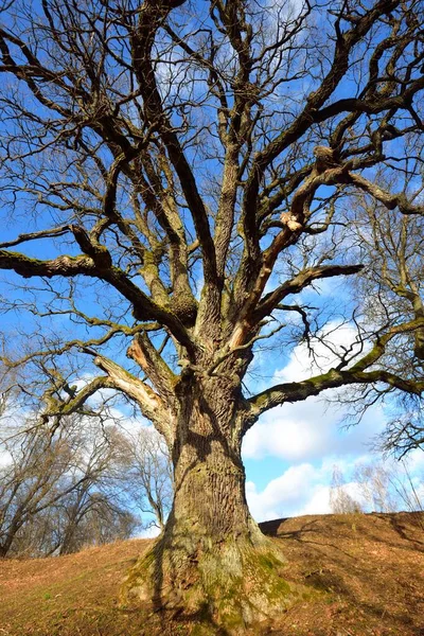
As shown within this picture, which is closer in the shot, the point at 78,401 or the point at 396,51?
the point at 396,51

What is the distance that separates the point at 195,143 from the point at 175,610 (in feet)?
19.0

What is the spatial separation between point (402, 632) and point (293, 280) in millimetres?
4290

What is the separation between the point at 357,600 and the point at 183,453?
264 centimetres

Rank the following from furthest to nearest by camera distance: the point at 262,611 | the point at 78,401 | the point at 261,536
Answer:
the point at 78,401
the point at 261,536
the point at 262,611

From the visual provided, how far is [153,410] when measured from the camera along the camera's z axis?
6387mm

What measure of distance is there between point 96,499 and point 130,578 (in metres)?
17.4

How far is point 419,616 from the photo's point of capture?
3977 millimetres

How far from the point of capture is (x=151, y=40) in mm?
3949

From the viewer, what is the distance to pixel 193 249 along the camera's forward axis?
8.24m

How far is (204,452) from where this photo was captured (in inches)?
214

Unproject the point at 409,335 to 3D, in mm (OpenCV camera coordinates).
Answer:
(4623, 409, 9250)

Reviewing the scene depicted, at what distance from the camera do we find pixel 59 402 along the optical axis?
6.77 metres

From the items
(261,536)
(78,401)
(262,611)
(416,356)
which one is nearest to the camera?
(262,611)

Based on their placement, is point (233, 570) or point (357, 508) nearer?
point (233, 570)

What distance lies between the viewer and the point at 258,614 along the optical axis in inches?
170

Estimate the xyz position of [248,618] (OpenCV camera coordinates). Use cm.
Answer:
(39, 324, 427)

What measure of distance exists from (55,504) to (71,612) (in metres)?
17.0

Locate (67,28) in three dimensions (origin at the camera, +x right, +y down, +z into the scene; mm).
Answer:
(-1363, -2732, 3727)

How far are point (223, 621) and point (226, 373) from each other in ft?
9.66

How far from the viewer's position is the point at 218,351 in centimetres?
601

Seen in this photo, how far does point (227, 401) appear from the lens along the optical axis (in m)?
5.80

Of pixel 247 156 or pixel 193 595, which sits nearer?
pixel 193 595
